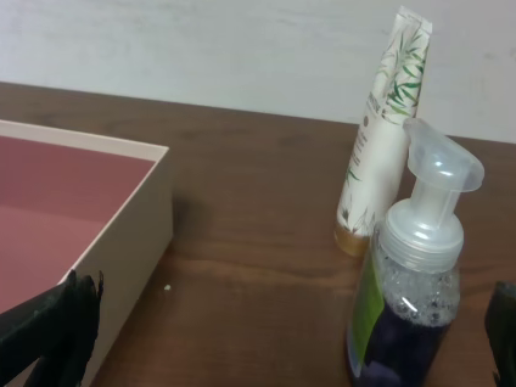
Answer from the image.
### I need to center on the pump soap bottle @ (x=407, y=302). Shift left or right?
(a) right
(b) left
(a) right

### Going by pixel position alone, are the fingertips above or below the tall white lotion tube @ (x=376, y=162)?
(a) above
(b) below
(b) below

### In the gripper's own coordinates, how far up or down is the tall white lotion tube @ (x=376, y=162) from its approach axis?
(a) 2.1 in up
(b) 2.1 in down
(b) 2.1 in down

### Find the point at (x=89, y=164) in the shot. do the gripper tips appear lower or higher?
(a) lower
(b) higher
(a) lower

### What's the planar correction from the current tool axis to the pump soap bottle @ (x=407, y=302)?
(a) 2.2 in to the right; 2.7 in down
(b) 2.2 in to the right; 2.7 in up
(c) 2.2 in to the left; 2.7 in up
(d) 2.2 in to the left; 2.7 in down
(a) 2.2 in to the right; 2.7 in down

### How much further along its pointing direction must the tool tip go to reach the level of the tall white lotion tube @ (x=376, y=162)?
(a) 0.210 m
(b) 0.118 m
(a) 0.210 m

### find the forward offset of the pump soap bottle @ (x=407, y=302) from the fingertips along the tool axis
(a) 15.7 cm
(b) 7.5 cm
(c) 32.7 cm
(b) 7.5 cm

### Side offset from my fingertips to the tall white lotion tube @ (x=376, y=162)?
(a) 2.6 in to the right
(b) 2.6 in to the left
(a) 2.6 in to the right

